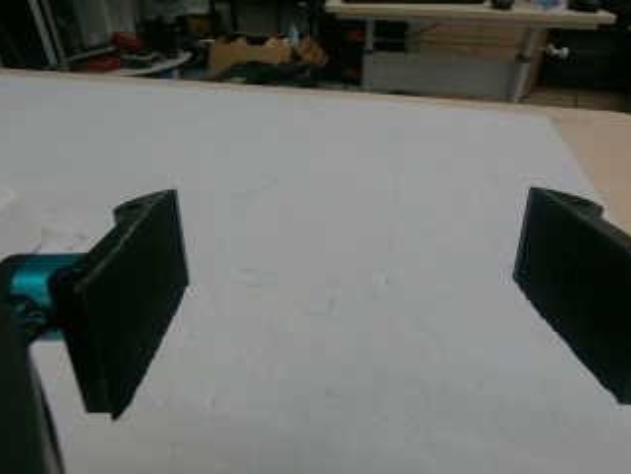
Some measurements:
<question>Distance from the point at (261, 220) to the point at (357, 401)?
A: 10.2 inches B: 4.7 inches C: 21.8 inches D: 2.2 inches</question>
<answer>B: 4.7 inches</answer>
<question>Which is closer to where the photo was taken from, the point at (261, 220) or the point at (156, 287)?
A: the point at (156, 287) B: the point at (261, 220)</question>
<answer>A: the point at (156, 287)</answer>
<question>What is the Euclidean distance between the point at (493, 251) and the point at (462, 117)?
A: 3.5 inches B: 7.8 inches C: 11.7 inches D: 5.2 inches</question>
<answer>B: 7.8 inches</answer>
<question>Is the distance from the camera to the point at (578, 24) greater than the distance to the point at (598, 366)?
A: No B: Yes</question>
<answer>B: Yes</answer>
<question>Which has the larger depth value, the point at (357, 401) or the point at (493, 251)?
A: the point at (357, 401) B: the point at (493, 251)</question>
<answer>B: the point at (493, 251)</answer>
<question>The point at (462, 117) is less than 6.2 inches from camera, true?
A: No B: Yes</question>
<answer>A: No</answer>
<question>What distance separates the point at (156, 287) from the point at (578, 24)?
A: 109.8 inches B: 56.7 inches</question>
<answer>B: 56.7 inches</answer>
